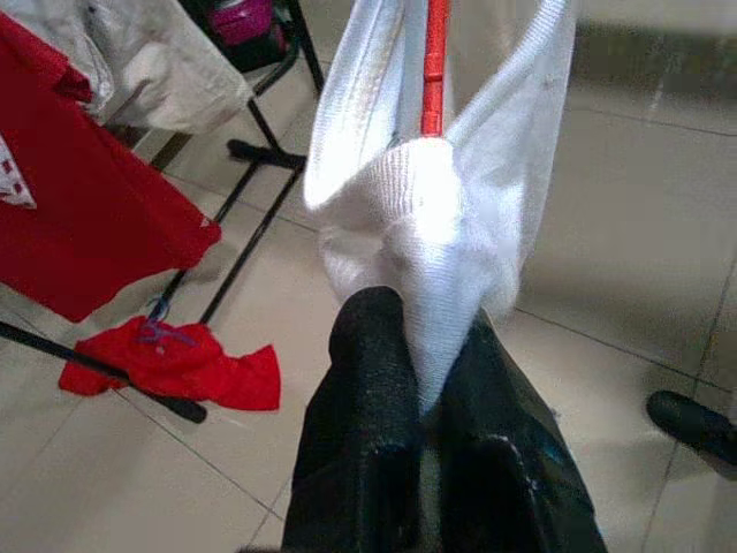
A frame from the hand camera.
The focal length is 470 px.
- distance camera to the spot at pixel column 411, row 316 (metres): 0.064
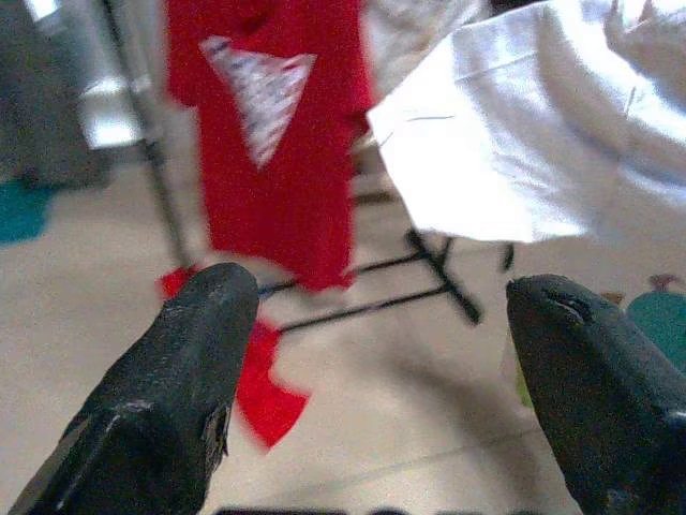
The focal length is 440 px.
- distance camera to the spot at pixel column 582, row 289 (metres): 0.095
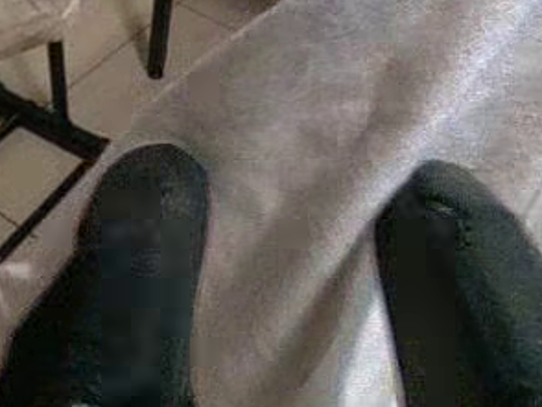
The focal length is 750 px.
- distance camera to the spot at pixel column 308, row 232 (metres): 0.101
